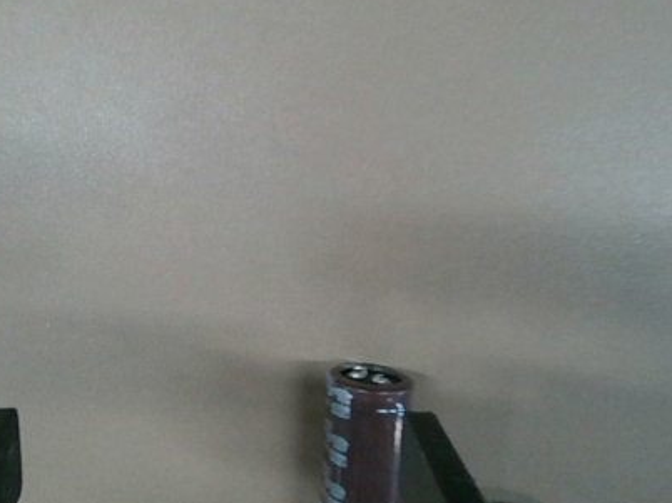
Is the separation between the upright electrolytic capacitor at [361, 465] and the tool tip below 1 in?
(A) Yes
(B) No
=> (B) No
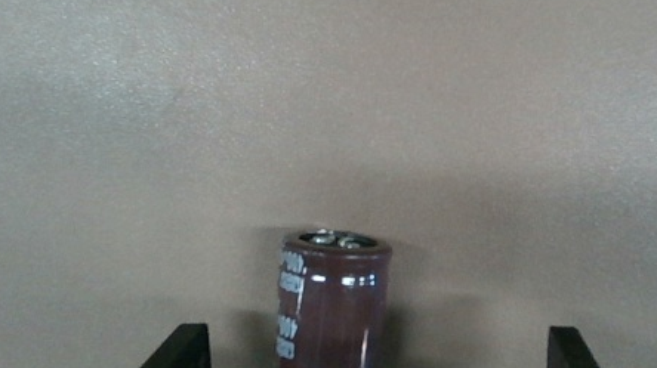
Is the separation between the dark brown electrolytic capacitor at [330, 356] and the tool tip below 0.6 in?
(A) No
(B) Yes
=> (A) No
